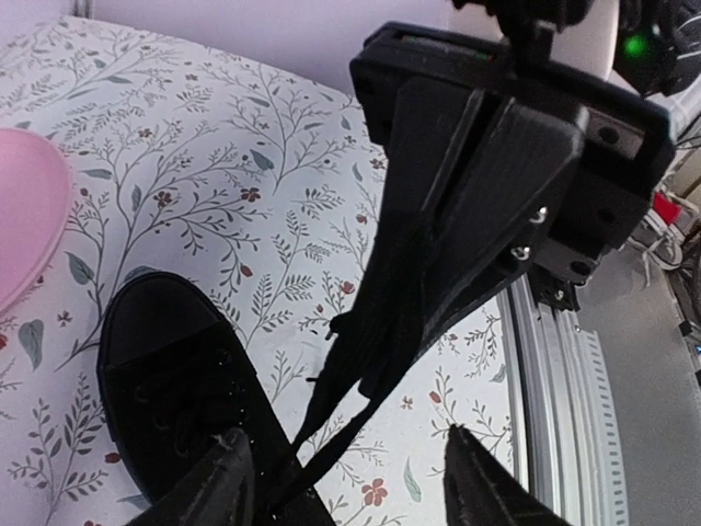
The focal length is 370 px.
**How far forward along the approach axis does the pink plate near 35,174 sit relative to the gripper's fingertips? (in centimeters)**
around 16.7 cm

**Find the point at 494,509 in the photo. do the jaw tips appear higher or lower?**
higher

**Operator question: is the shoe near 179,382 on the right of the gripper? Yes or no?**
no

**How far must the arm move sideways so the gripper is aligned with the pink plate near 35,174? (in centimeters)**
left 25.2 cm

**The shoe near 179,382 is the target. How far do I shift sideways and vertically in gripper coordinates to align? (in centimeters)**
left 8.2 cm and down 3.7 cm

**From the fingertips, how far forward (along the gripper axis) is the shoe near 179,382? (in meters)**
around 0.057 m

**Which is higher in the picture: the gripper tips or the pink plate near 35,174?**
the pink plate near 35,174

